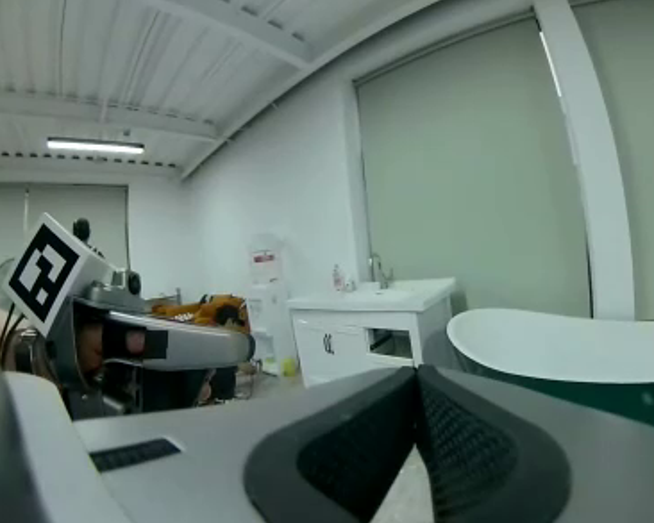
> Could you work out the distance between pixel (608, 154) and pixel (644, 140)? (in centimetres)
31.5 centimetres
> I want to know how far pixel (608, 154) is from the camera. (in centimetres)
78.7 centimetres
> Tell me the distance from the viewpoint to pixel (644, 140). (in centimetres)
68.7 centimetres
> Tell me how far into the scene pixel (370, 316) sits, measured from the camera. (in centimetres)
141.2 centimetres
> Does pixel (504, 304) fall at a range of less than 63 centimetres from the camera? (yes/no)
No
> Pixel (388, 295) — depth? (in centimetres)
151.5 centimetres
